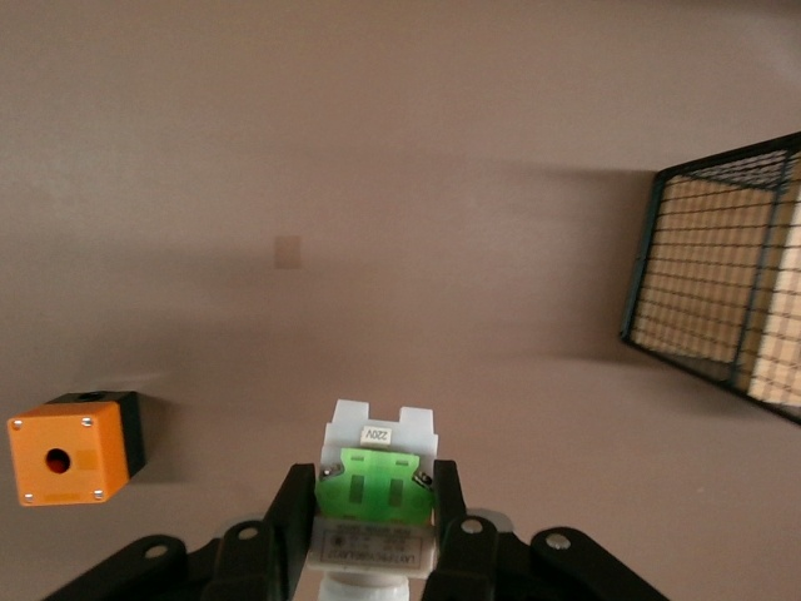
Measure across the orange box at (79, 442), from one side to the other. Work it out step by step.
Actual size ≈ 9.7 cm
Edge pixels: (76, 393), (83, 503)
Size in the image = √((83 - 76)² + (503 - 393)²) = 110 px
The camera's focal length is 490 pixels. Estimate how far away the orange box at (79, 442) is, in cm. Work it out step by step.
Depth = focal length · actual size / size in the image = 490 · 9.7 / 110 = 43.2 cm
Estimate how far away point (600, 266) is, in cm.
43.8
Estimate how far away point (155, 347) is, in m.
0.445
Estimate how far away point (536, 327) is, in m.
0.446
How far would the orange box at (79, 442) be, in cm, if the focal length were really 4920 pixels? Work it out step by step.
Depth = focal length · actual size / size in the image = 4920 · 9.7 / 110 = 433.9 cm
